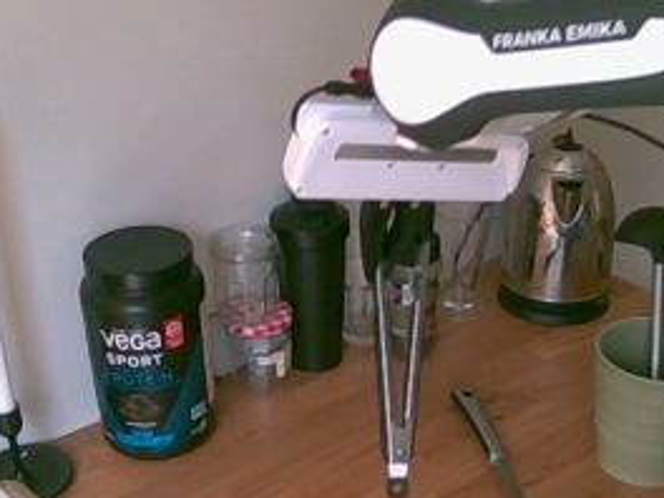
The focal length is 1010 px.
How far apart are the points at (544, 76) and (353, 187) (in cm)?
27.8
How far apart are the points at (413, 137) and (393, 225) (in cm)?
22.6
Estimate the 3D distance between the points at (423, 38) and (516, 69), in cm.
6.5
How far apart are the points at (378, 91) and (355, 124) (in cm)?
13.5
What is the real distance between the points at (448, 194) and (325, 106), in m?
0.139
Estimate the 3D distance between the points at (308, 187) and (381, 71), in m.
0.187
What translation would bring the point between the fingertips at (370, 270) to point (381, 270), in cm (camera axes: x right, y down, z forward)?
0.8, 0.1, -1.4
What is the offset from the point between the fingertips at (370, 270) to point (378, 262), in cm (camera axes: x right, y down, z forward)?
0.6, -0.6, -2.1
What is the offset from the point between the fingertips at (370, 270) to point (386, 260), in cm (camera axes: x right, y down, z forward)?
1.2, -0.8, -2.1
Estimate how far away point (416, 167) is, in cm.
81.0
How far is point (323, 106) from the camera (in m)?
0.765
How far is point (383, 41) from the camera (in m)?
0.617
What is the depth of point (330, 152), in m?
0.780
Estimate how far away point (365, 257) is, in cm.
88.5
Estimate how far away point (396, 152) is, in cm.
79.8
